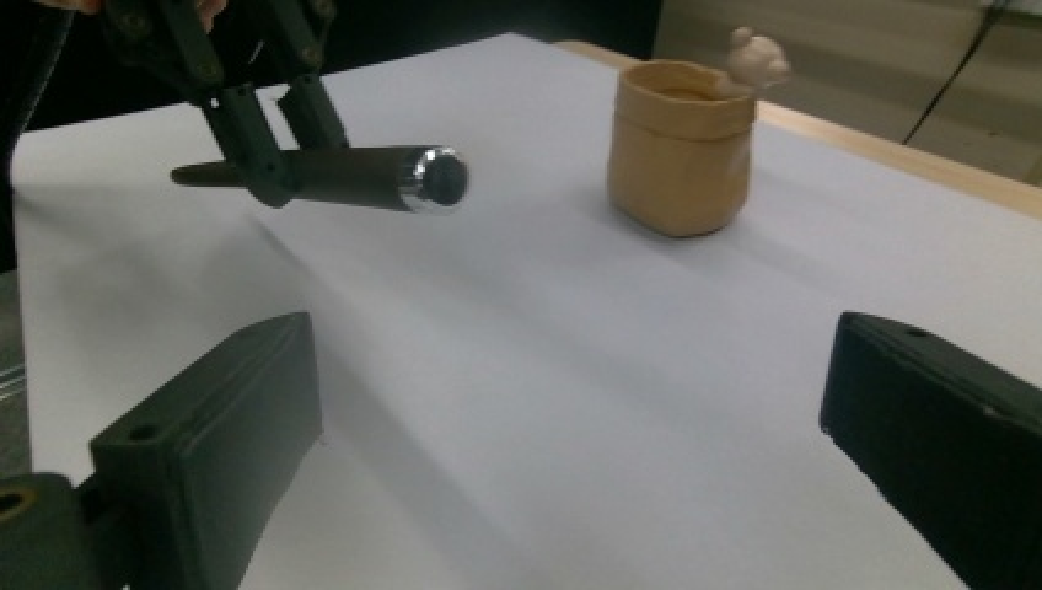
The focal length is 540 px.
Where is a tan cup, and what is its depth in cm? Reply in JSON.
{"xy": [681, 136], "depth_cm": 27.6}
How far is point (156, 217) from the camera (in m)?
0.335
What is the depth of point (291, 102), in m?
0.199
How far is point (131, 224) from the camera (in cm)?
32.8
